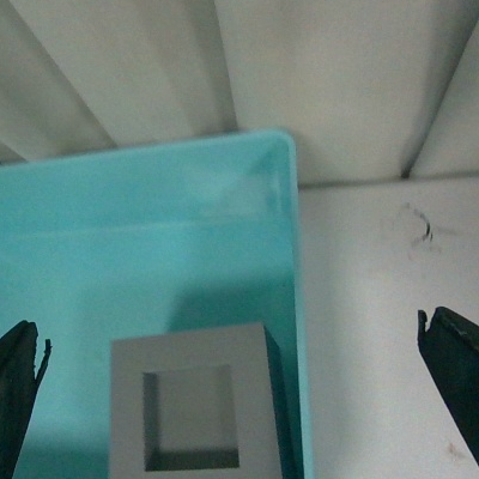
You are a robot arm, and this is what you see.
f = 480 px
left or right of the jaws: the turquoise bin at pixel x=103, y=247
Left.
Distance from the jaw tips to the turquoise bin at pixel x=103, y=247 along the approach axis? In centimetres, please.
26.4 centimetres.
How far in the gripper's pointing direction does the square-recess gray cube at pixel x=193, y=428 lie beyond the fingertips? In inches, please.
3.6 inches.
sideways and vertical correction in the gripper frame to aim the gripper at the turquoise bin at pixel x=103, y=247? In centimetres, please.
Left 6.7 centimetres; down 15.6 centimetres.
